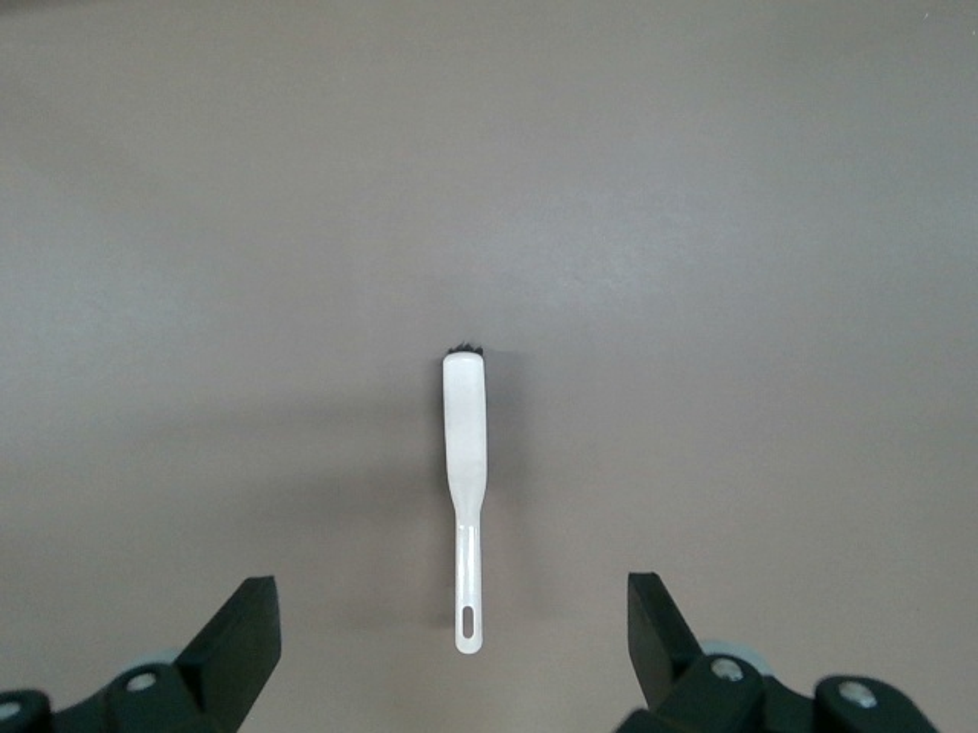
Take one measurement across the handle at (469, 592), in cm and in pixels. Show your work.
Actual span ~ 11.8 cm
Edge pixels: (469, 524), (469, 652)
Apparent span = 652 - 524 = 128 px
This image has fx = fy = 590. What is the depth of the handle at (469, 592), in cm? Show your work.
Depth = focal length * actual span / apparent span = 590 * 11.8 / 128 = 54.4 cm
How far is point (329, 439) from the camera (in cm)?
60.9
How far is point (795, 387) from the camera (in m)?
0.59
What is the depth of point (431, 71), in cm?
57.3
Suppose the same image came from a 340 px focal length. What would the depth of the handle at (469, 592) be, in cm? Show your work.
Depth = focal length * actual span / apparent span = 340 * 11.8 / 128 = 31.3 cm
